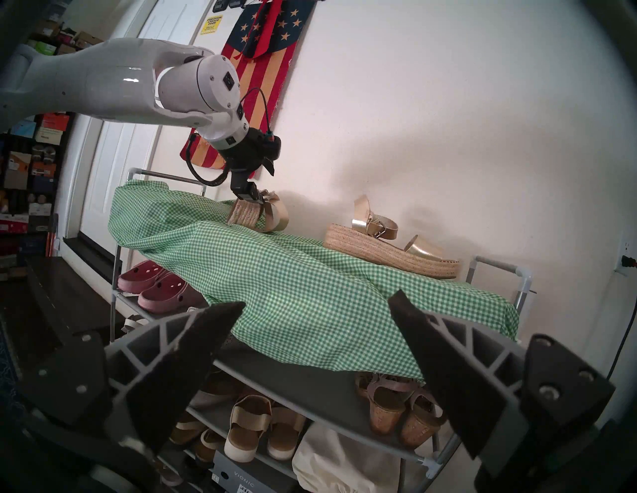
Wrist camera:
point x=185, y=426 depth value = 53.3 centimetres
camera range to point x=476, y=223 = 57.5 centimetres
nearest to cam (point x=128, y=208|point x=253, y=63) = point x=128, y=208
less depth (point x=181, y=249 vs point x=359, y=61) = point x=181, y=249
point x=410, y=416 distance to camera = 38.2 centimetres
